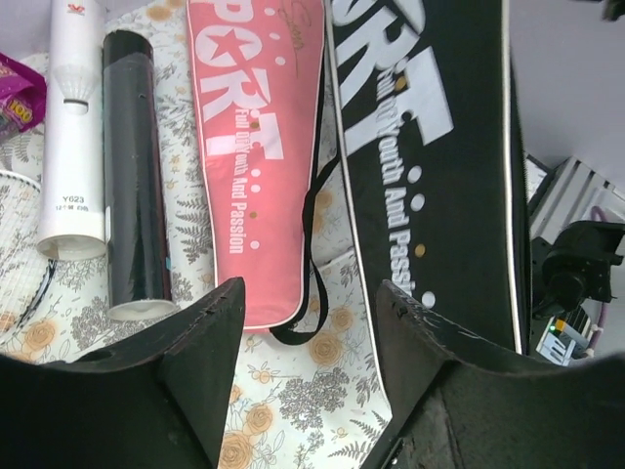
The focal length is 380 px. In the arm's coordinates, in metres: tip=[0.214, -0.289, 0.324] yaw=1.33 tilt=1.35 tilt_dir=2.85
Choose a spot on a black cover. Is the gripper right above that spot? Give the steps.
Black cover: pixel (430, 166)
Spot straight below the gripper: (257, 383)
Error right in the image ≈ 0.110 m
Error up in the image ≈ 0.137 m
Image right, in the arm's axes = (cos(yaw), sin(yaw)) = (cos(1.33), sin(1.33)) = (0.238, 0.971)
Image up, in the arm's axes = (-sin(yaw), cos(yaw)) = (-0.971, 0.238)
Move = error right × image right + error up × image up = 0.110 × (0.238, 0.971) + 0.137 × (-0.971, 0.238) = (-0.107, 0.139) m
Goal = tip + move = (0.214, -0.289) + (-0.107, 0.139) = (0.107, -0.150) m
Length of the move = √((-0.107)² + 0.139²) = 0.175 m
Lined up (within 0.02 m)? 0.175 ≥ 0.02, so no
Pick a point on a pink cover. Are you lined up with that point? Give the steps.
Pink cover: pixel (249, 147)
Spot straight below the gripper: (257, 383)
Error right in the image ≈ -0.035 m
Error up in the image ≈ 0.294 m
Image right, in the arm's axes = (cos(yaw), sin(yaw)) = (cos(1.33), sin(1.33)) = (0.238, 0.971)
Image up, in the arm's axes = (-sin(yaw), cos(yaw)) = (-0.971, 0.238)
Move = error right × image right + error up × image up = -0.035 × (0.238, 0.971) + 0.294 × (-0.971, 0.238) = (-0.294, 0.036) m
Goal = tip + move = (0.214, -0.289) + (-0.294, 0.036) = (-0.080, -0.253) m
Length of the move = √((-0.294)² + 0.036²) = 0.296 m
Lined up (within 0.02 m)? 0.296 ≥ 0.02, so no
